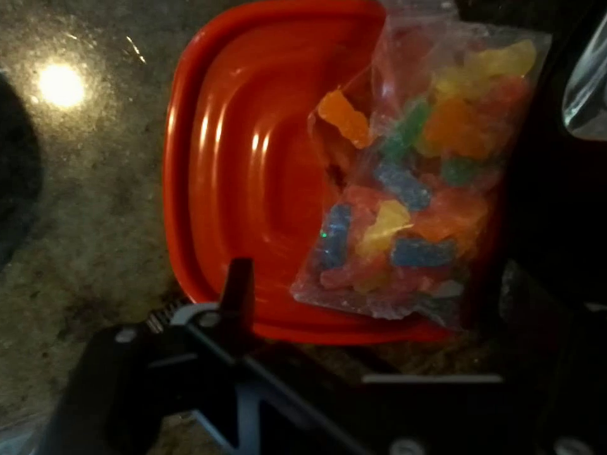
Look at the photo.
1. Measure the bag at <425, 190> to the lid at <222, 157>, straight line.
9.0 cm
2. What's the distance from my viewpoint to the bag at <425, 190>?
19.5 cm
3. From the camera, how far is the lid at <222, 157>?
21.1 cm
4. Say how far pixel <27, 358> is from pixel <436, 271>.
21.0 cm
5. For pixel <394, 212> and pixel <27, 358>, whose distance to the camera is larger?
pixel <27, 358>
